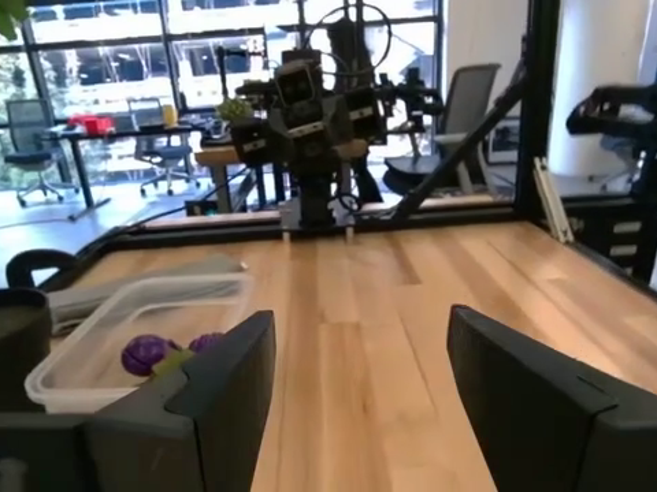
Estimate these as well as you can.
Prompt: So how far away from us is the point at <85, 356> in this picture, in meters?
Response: Approximately 0.323m.

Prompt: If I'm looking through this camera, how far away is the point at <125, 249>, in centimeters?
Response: Approximately 76.4cm.

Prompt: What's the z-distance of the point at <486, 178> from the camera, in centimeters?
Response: It's roughly 241.7cm from the lens.

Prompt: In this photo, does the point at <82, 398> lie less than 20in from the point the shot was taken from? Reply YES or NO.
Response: YES

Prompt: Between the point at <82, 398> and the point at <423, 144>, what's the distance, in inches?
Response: The distance is about 116.2in.

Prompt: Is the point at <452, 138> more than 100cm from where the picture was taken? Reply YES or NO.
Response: YES

